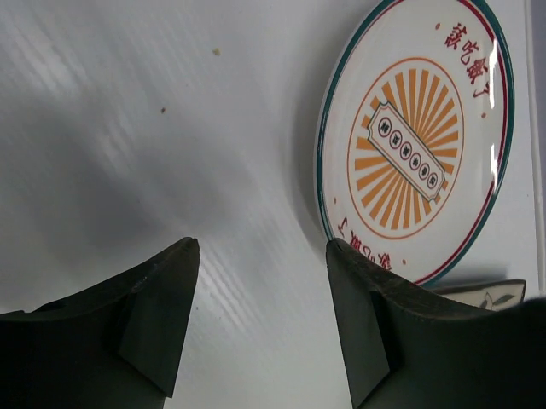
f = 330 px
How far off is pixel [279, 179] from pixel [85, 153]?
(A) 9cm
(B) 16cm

A

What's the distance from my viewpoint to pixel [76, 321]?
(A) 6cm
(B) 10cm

A

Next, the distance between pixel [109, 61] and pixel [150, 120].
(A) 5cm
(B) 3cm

B

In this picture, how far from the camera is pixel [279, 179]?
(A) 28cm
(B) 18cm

B

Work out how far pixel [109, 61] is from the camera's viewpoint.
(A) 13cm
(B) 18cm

A

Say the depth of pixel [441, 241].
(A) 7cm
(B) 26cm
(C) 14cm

B

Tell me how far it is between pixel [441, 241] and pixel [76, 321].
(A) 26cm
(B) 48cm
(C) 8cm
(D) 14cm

A

